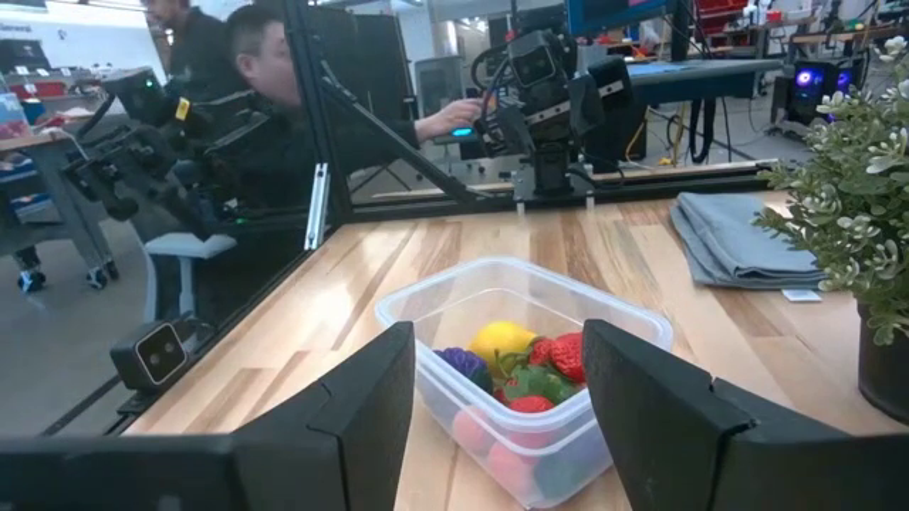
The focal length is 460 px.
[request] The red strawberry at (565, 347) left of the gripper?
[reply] no
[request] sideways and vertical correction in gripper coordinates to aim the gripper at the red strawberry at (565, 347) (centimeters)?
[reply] right: 6.1, down: 10.5
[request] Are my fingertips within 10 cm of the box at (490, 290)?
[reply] no
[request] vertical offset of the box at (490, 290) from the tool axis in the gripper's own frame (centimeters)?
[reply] down: 10.0
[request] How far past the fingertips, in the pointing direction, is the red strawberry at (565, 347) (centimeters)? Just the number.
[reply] 16.8
